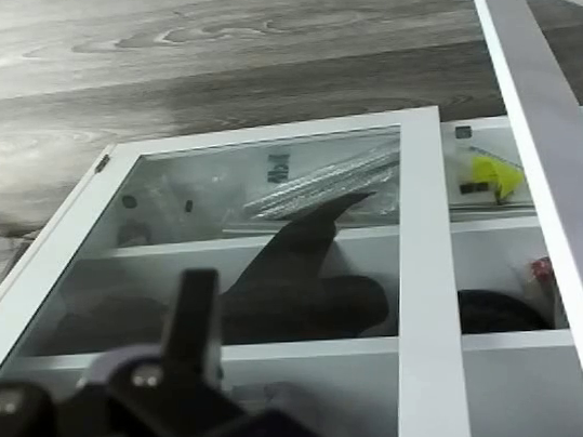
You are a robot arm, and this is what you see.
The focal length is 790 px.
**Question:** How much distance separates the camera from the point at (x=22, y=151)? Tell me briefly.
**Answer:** About 165.3 cm from the camera.

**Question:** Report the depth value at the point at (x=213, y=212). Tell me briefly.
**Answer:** About 147.5 cm from the camera.

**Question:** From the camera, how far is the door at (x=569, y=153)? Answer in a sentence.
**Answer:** I'd say 61.1 cm.

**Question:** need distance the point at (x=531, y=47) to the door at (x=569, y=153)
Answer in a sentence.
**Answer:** The distance is about 27.1 cm.

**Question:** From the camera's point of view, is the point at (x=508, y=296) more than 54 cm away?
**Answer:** yep

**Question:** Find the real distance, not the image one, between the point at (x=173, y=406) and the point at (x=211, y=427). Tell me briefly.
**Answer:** About 1.1 cm.

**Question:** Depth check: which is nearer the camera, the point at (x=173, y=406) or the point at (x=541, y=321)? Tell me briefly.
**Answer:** the point at (x=173, y=406)

